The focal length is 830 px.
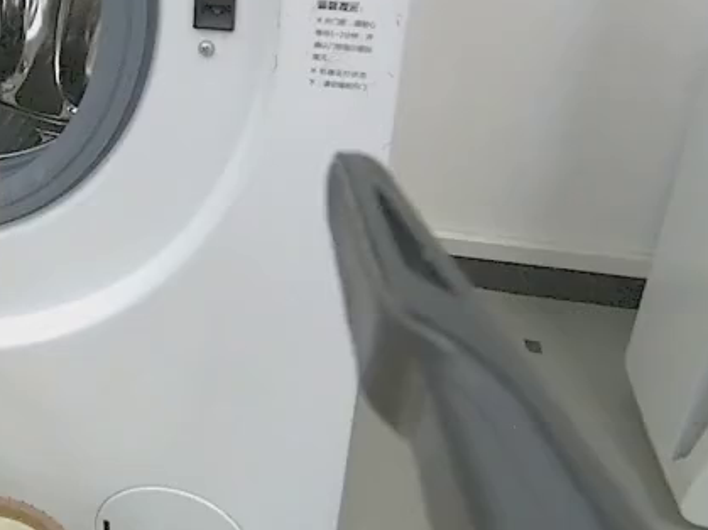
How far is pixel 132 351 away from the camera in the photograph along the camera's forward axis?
528mm

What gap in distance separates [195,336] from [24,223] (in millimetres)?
129

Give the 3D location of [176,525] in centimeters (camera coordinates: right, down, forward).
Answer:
(-12.6, 18.4, 60.9)

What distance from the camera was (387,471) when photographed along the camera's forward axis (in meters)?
0.835

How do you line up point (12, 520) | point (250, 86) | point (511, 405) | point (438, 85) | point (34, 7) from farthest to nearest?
1. point (438, 85)
2. point (34, 7)
3. point (12, 520)
4. point (250, 86)
5. point (511, 405)

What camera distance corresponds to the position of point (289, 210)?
46.9cm

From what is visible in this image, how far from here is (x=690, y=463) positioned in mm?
814

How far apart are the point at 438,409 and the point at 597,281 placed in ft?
3.397

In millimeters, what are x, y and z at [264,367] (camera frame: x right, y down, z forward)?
(-56, 62, 529)

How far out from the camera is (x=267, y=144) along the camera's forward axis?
447 mm

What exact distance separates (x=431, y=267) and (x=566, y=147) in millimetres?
933

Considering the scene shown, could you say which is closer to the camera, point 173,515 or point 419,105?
point 173,515

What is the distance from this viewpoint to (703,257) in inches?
31.40

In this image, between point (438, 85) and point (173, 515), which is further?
point (438, 85)

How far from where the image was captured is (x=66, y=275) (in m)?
0.517

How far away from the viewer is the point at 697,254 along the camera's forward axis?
81.1cm

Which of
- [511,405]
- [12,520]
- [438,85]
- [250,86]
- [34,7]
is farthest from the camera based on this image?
[438,85]

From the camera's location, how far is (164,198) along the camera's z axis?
0.487 metres

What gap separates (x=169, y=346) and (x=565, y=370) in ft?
1.869

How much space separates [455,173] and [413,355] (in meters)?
0.938

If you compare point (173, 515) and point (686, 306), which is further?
point (686, 306)

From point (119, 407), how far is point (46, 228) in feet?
0.433

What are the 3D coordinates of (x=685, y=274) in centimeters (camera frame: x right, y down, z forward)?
(28.5, 0.3, 83.2)
